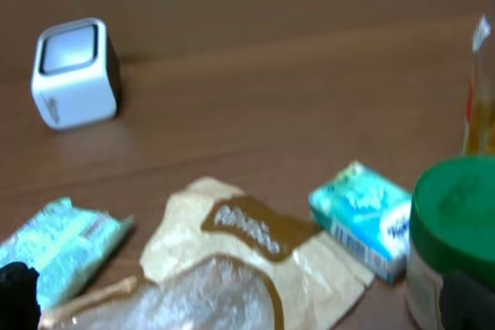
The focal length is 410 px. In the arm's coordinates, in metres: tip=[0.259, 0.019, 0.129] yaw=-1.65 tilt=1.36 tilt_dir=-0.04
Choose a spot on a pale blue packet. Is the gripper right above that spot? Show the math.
Pale blue packet: pixel (360, 206)
Going straight down, the gripper lands: below the picture
Offset right in the picture ≈ 0.053 m
Offset up in the picture ≈ 0.132 m
Picture right, in the arm's axes = (cos(yaw), sin(yaw)) = (cos(-1.65), sin(-1.65)) = (-0.079, -0.997)
Picture up, in the arm's axes = (-sin(yaw), cos(yaw)) = (0.997, -0.079)
Move = offset right * picture right + offset up * picture up = 0.053 * (-0.079, -0.997) + 0.132 * (0.997, -0.079) = (0.127, -0.063) m
Target = tip + move = (0.259, 0.019) + (0.127, -0.063) = (0.386, -0.044) m
Distance to move = sqrt(0.127^2 + (-0.063)^2) = 0.142 m
Lined up (within 0.02 m)? 0.142 >= 0.02, so no
